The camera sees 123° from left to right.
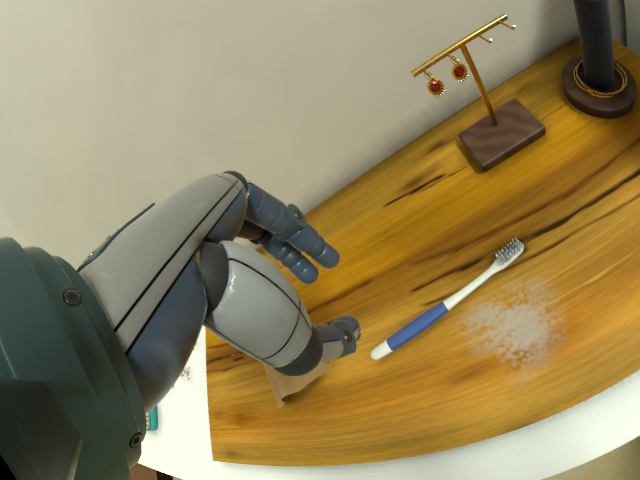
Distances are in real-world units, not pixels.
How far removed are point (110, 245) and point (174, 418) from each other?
697 mm

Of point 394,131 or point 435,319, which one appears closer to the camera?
point 435,319

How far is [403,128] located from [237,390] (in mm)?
453

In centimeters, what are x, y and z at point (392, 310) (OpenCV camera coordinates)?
(7.7, 7.5, 30.7)

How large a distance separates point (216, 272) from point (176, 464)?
714 millimetres

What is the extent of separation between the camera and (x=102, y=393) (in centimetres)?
3.7

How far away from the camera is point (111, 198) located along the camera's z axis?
360 mm

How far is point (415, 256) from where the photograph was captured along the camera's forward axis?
0.312m

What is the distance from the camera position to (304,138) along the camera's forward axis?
1.145 ft

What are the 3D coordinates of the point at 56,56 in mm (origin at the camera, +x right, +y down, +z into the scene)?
(-275, -191, 182)

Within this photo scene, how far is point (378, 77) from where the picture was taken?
29.3 centimetres

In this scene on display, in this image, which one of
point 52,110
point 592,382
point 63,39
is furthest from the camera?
point 52,110

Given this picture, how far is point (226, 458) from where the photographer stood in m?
0.379

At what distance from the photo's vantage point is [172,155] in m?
0.330

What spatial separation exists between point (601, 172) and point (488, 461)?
0.295 metres

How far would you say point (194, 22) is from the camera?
21.0 centimetres

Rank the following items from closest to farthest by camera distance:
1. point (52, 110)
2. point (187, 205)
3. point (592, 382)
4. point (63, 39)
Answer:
point (187, 205) → point (592, 382) → point (63, 39) → point (52, 110)

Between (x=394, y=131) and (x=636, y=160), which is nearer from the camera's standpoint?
(x=636, y=160)

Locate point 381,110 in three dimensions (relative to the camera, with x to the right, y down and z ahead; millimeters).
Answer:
(73, -155, 330)

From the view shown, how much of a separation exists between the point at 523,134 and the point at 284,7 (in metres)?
0.271

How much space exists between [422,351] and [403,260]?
0.102 metres

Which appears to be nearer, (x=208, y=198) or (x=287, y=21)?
(x=208, y=198)

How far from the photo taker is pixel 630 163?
0.171 m
